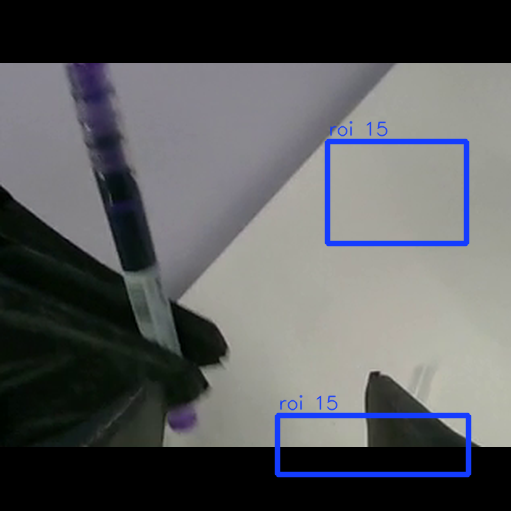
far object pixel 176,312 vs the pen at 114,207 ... pixel 176,312
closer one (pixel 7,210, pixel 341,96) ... pixel 7,210
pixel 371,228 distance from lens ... 0.516 m
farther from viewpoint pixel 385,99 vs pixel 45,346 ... pixel 385,99
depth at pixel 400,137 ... 0.543 m
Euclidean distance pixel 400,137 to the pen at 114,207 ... 0.428 m
